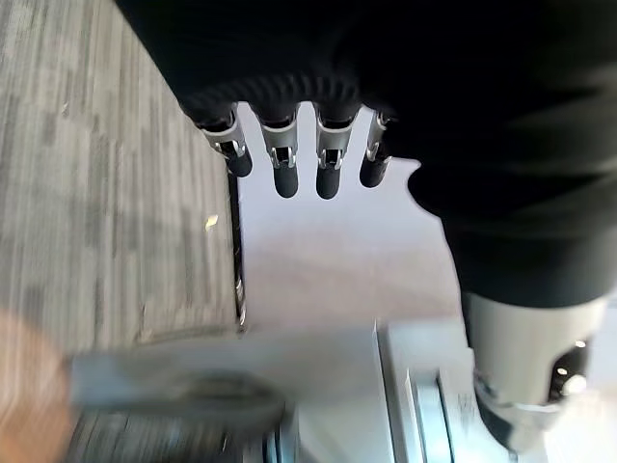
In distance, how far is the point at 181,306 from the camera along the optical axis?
814 millimetres

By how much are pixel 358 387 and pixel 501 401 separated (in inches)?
10.86

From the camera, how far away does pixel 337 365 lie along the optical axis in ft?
1.171

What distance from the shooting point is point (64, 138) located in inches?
24.95

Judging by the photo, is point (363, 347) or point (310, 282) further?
point (310, 282)

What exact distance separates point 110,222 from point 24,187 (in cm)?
16.0

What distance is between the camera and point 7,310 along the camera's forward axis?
1.665 ft

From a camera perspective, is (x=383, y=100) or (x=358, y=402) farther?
(x=358, y=402)

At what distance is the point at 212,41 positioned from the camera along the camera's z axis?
2.48 inches

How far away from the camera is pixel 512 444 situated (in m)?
0.103

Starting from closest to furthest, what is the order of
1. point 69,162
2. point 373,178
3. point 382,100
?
point 382,100
point 373,178
point 69,162

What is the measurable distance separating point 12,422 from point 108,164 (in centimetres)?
53.5

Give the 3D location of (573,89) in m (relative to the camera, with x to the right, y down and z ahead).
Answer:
(0.037, -0.023, 0.043)

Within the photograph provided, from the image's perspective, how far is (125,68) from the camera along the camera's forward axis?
2.606 ft

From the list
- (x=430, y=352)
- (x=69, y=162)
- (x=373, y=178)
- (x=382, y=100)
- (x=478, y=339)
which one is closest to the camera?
(x=382, y=100)

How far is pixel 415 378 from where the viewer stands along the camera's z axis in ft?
1.055

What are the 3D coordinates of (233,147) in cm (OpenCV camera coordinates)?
(-3.9, -4.8, 14.3)

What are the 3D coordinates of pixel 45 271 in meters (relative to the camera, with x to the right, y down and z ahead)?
(-0.506, 0.042, 0.566)

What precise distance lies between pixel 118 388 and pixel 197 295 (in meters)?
0.386

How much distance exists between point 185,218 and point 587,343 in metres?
0.924

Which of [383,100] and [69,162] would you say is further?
[69,162]

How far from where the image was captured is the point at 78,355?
0.584 metres

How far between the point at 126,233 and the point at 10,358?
0.316 metres
